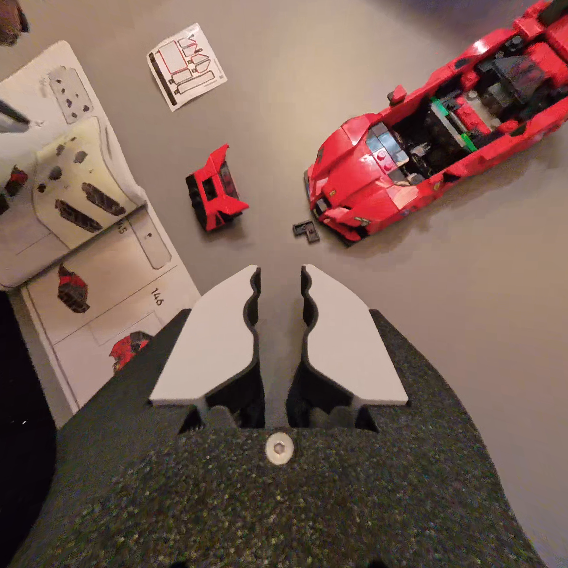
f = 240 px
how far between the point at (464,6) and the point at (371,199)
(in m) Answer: 0.18 meters
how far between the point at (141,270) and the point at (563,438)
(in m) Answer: 0.29 meters
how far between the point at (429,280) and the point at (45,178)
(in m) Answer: 0.29 meters
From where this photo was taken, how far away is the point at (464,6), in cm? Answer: 17 centimeters
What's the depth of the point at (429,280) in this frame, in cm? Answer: 16 centimeters
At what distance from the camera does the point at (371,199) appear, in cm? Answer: 14 centimeters
